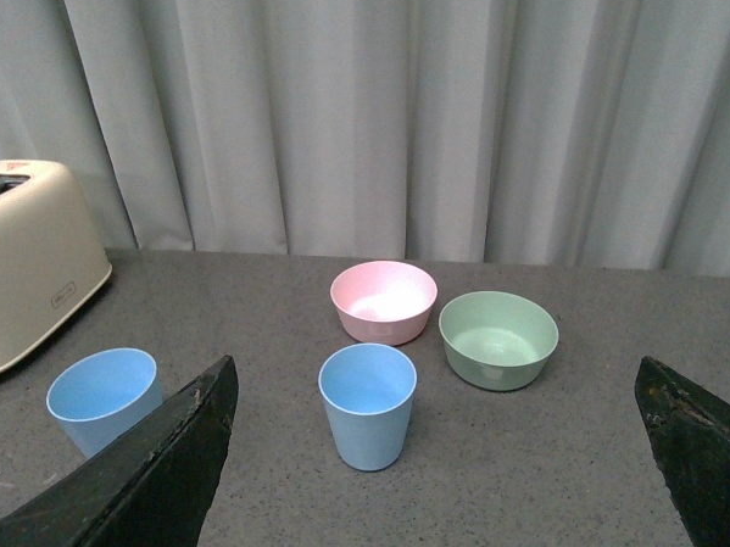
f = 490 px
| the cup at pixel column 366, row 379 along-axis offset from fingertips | 9.5 inches |
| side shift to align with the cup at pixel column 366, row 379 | 1.1 inches to the left |
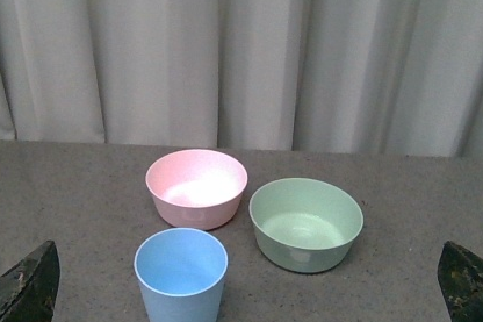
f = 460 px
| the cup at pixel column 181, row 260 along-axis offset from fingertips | 9.5 inches |
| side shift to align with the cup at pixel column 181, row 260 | 1.1 inches to the left |
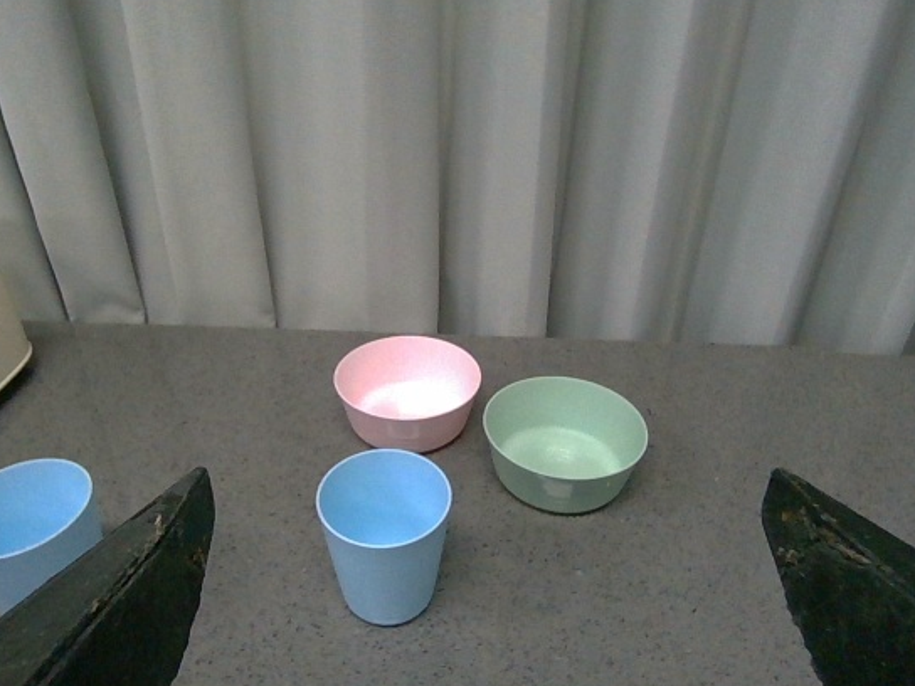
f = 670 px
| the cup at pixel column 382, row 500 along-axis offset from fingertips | 9.5 inches |
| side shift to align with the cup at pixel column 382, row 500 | 1.3 inches to the left |
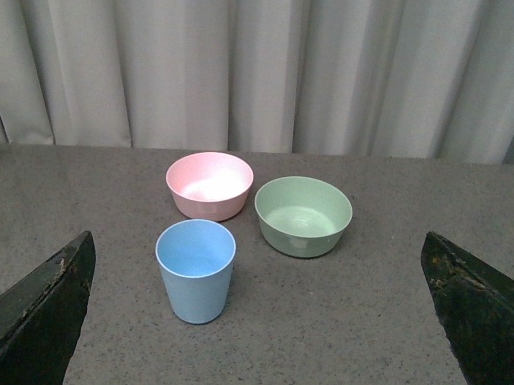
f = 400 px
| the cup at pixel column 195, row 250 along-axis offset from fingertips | 9.6 inches |
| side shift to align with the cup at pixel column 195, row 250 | 1.3 inches to the left |
